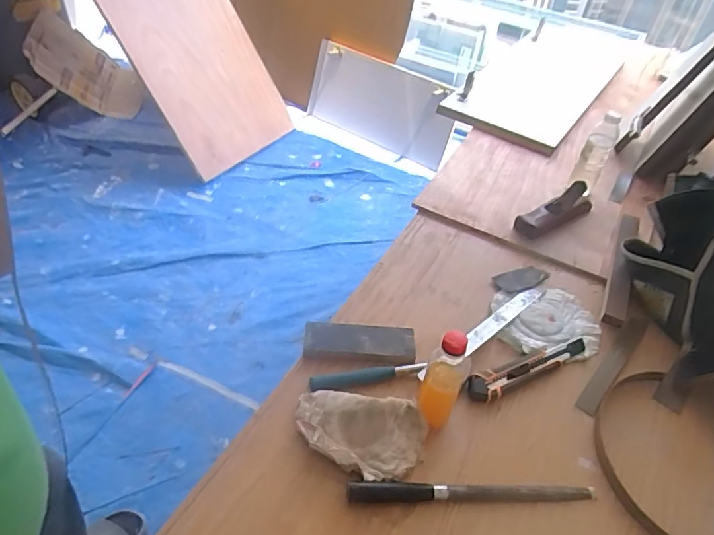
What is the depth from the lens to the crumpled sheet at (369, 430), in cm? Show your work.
Opposite edges: (294, 417), (427, 431)
Actual size parallel to the image plane ≈ 18.2 cm
Apparent size = √((427 − 294)² + (431 − 417)²) = 134 px
Focal length ≈ 530 px
Depth = focal length × actual size ÷ apparent size = 530 × 18.2 ÷ 134 = 72.0 cm
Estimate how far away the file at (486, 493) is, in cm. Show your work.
Opposite edges: (347, 492), (594, 492)
Actual size parallel to the image plane ≈ 31.6 cm
Apparent size = 594 − 347 = 247 px
Depth = focal length × actual size ÷ apparent size = 530 × 31.6 ÷ 247 = 67.8 cm
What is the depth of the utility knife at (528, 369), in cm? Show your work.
Opposite edges: (467, 393), (585, 351)
Actual size parallel to the image plane ≈ 19.5 cm
Apparent size = √((585 − 467)² + (393 − 351)²) = 125 px
Depth = focal length × actual size ÷ apparent size = 530 × 19.5 ÷ 125 = 82.7 cm
